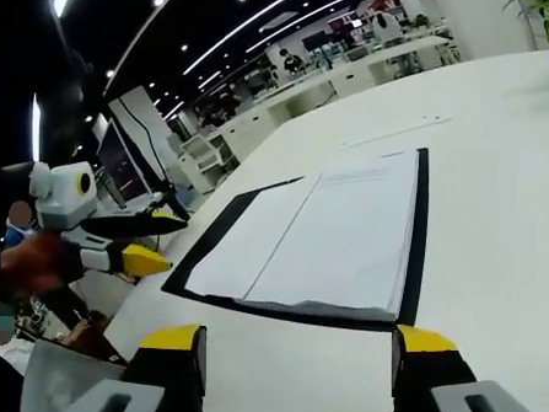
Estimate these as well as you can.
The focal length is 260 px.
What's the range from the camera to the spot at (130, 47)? 281.1 centimetres.
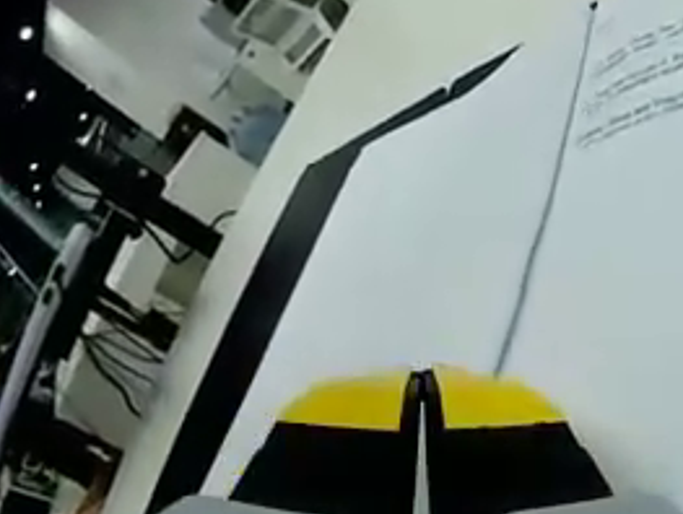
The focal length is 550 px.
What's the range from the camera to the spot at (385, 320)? 22.2 centimetres.
